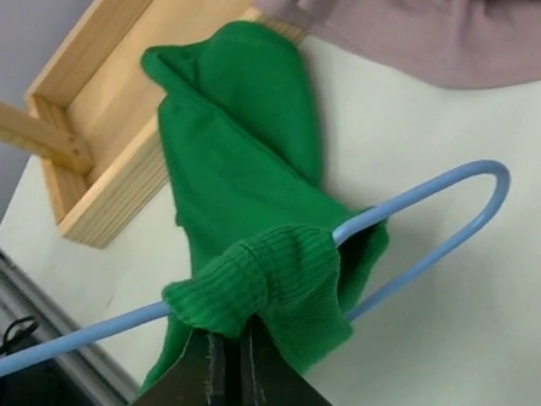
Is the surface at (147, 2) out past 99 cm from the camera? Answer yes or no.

no

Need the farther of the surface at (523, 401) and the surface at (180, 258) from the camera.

surface at (180, 258)

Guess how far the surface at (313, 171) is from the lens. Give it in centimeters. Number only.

42.7

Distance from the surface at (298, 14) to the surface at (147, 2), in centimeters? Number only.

25.5

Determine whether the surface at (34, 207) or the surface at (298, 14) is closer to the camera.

surface at (298, 14)

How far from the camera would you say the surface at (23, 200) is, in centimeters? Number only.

71.2

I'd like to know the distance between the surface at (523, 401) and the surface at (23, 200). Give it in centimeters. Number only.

62.6

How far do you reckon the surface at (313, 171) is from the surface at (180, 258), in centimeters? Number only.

15.6

